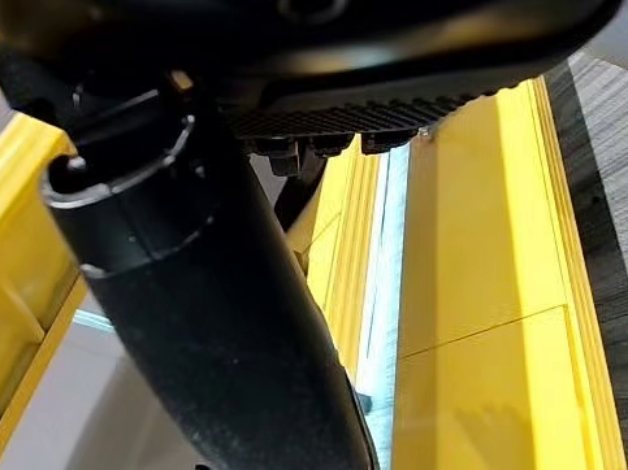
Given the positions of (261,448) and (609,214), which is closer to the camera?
(261,448)

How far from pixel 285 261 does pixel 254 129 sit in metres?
0.025

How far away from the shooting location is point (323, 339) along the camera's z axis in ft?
0.247

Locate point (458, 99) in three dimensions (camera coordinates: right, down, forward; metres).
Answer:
(0.024, -0.023, 0.069)

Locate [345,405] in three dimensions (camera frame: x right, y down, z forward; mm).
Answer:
(6, 33, 77)

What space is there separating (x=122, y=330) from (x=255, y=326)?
0.81 inches

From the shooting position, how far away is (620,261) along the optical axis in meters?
0.862

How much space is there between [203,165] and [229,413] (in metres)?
0.041

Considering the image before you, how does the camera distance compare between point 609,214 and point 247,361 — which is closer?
point 247,361

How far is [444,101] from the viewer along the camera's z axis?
70 mm

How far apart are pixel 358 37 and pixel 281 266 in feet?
0.120

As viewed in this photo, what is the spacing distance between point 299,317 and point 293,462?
2.7cm

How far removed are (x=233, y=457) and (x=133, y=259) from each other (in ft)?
0.131

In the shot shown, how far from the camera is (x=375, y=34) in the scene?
0.175ft

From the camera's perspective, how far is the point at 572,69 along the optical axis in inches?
47.02

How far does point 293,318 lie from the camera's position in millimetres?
68

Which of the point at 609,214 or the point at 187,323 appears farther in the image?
the point at 609,214

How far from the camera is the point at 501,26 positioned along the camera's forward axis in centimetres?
5.5

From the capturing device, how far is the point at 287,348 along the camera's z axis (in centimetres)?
6.7

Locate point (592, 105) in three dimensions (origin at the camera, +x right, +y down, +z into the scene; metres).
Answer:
(0.714, -0.334, 1.079)

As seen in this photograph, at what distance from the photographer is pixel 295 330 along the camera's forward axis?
0.224 ft
